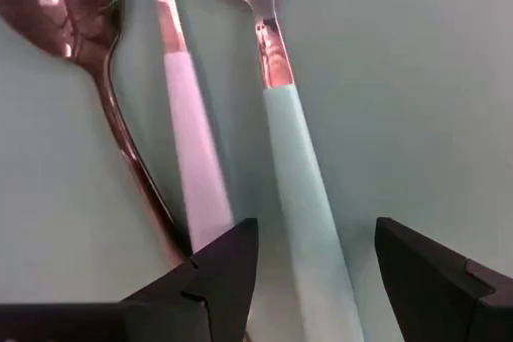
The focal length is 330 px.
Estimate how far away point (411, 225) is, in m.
0.114
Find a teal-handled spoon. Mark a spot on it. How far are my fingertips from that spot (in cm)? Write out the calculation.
Where the fingertips would meet: at (326, 237), depth ≈ 10.9 cm
Teal-handled spoon: at (300, 173), depth ≈ 11.0 cm
Forward = object depth − fingertip depth = 11.0 − 10.9 = 0.1 cm
Right of the fingertips ≈ -0.8 cm
Down from the fingertips ≈ -2.1 cm
Total distance = √(forward² + right² + down²) = √(0.1² + (-0.8)² + (-2.1)²) = 2.2 cm
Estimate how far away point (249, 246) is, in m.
0.089
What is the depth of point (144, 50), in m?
0.109
